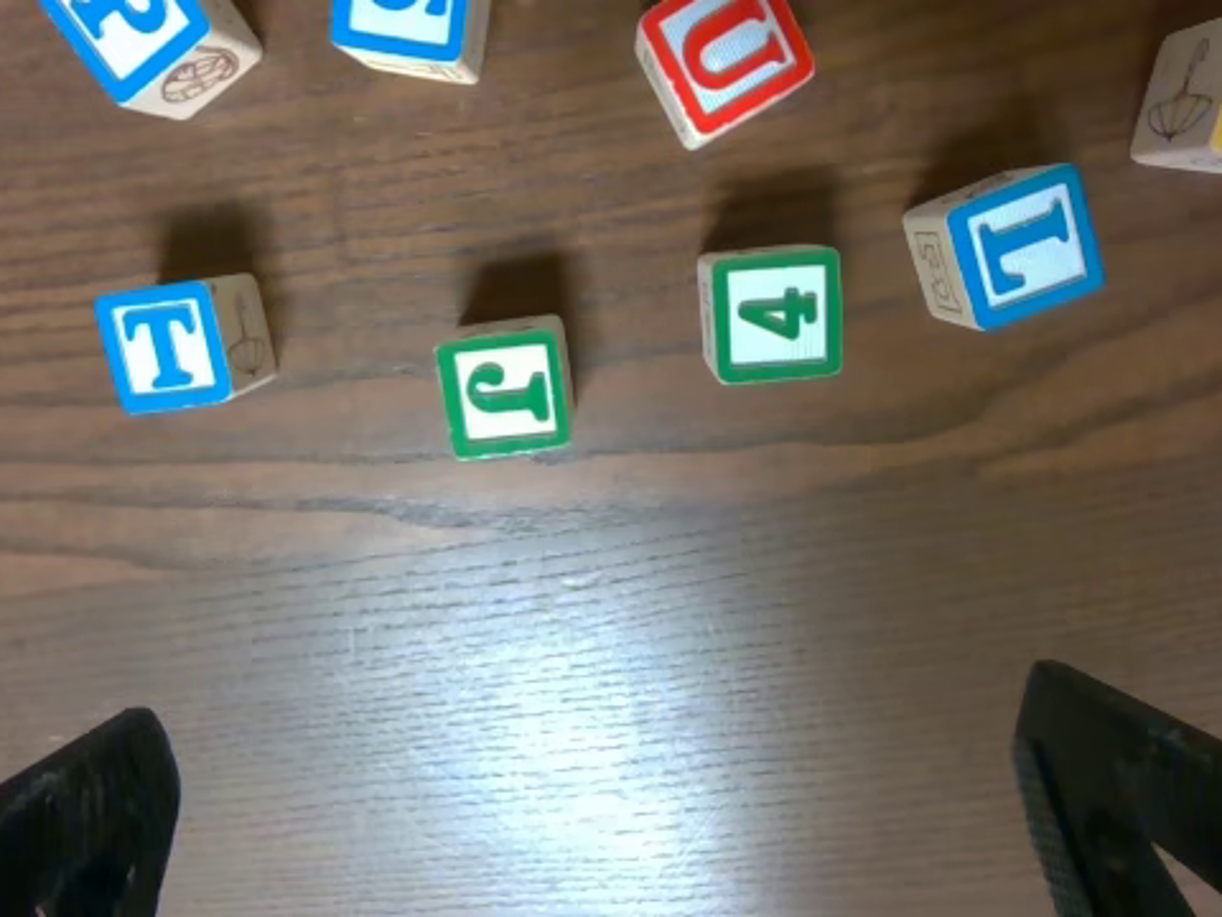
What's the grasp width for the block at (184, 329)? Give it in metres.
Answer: Around 0.040 m, I'd say.
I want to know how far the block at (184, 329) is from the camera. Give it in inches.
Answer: 8.0 in or so.
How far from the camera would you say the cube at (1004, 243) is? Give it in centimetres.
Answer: About 18.9 cm.
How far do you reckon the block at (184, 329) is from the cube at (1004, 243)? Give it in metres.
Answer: 0.197 m
